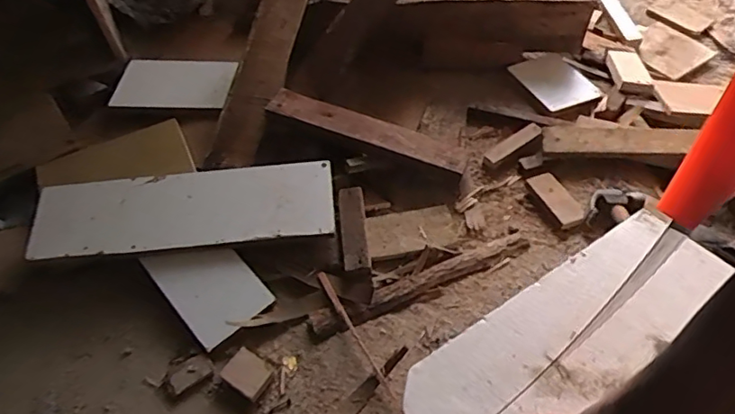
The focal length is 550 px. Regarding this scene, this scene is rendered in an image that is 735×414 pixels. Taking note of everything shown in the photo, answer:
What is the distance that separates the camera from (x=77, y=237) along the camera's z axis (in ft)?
2.405

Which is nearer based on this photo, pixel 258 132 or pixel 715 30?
pixel 258 132

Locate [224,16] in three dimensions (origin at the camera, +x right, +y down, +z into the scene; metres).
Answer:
(-0.287, -0.382, 1.108)

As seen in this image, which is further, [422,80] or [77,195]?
[422,80]

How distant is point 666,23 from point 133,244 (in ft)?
3.448

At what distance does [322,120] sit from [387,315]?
12.39 inches

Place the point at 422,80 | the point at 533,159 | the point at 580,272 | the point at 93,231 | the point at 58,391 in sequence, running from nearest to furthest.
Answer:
the point at 580,272 → the point at 58,391 → the point at 93,231 → the point at 533,159 → the point at 422,80

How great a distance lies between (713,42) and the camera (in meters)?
1.040

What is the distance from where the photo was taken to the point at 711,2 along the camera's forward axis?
3.744ft

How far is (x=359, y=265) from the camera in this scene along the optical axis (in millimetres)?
714

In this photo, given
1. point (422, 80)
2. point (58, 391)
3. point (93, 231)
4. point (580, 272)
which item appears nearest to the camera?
point (580, 272)

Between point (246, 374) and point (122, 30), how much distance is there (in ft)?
2.579

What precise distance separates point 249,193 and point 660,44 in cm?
82.3

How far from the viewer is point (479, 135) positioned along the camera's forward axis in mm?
885

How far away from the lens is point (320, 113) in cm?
84.1

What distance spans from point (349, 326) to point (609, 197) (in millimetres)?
395

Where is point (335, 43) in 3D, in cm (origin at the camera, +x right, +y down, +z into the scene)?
(-5.2, -26.7, 90.3)

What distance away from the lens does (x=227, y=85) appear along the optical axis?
924 millimetres

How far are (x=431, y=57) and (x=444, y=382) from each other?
0.696m

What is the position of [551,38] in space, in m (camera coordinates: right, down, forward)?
(0.312, -0.286, 0.934)

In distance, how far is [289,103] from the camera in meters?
0.852

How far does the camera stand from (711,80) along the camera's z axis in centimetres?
99.2
